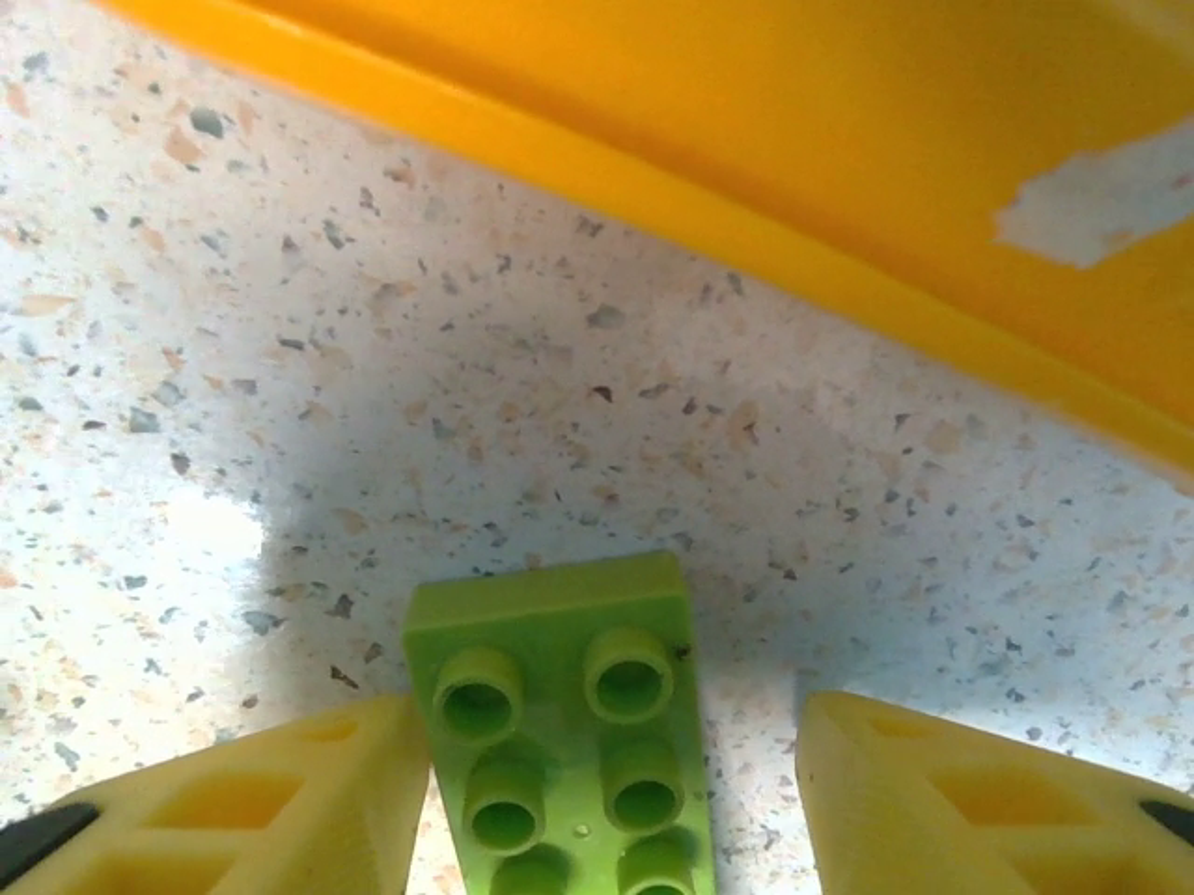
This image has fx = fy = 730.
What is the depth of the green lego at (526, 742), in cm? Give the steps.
Real span ~ 3.1 cm
Edge pixels: (433, 754), (698, 721)
Span in the image = sqrt((698 - 433)**2 + (754 - 721)**2) = 267 px
Distance from the camera = focal length * real span / span in the image = 730 * 3.1 / 267 = 8.5 cm
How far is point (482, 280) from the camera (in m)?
0.07
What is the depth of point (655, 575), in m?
0.08
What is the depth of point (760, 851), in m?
0.10
